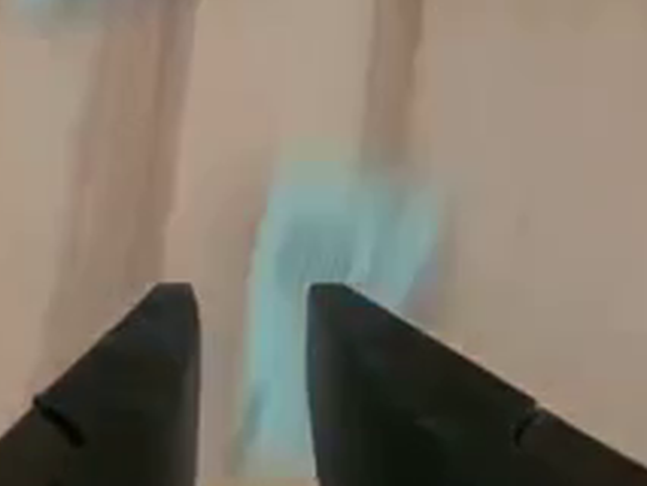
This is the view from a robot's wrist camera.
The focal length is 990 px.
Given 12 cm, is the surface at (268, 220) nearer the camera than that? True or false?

False

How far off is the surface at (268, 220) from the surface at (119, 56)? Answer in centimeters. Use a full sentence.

The actual distance between the surface at (119, 56) and the surface at (268, 220) is close to 4.9 cm.

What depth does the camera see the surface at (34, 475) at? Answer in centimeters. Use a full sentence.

The surface at (34, 475) is at a depth of 6.3 cm.

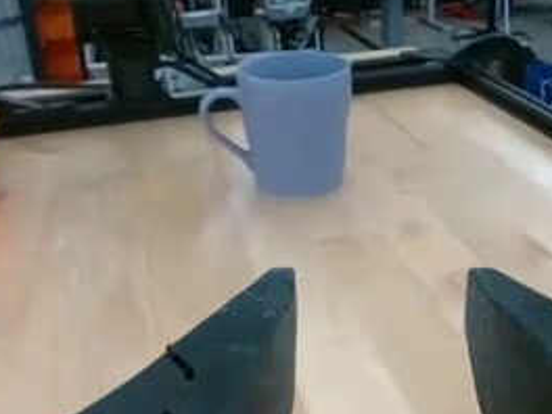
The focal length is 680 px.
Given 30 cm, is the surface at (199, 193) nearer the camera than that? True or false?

False

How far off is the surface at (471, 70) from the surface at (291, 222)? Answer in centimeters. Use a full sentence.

The actual distance between the surface at (291, 222) and the surface at (471, 70) is close to 37.5 cm.

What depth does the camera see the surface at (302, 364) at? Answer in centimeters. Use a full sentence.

The surface at (302, 364) is at a depth of 35.5 cm.

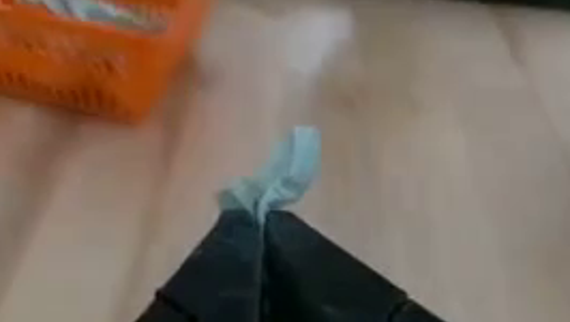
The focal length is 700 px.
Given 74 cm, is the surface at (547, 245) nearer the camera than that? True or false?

True

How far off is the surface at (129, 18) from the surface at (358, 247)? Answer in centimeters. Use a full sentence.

The actual distance between the surface at (358, 247) and the surface at (129, 18) is close to 18.4 cm.

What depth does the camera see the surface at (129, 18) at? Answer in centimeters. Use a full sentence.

The surface at (129, 18) is at a depth of 37.6 cm.

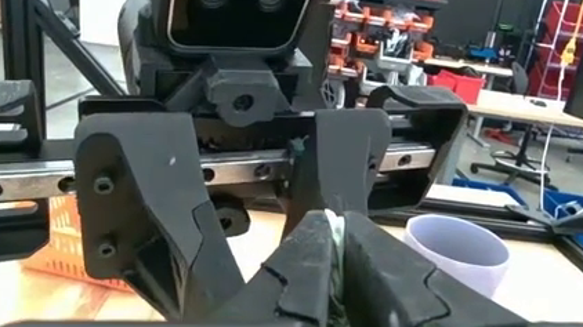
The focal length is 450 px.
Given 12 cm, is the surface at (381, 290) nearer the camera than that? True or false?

True

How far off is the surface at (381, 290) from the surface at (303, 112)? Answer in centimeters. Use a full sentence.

The actual distance between the surface at (303, 112) and the surface at (381, 290) is close to 9.4 cm.

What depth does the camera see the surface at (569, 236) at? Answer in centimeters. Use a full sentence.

The surface at (569, 236) is at a depth of 61.2 cm.

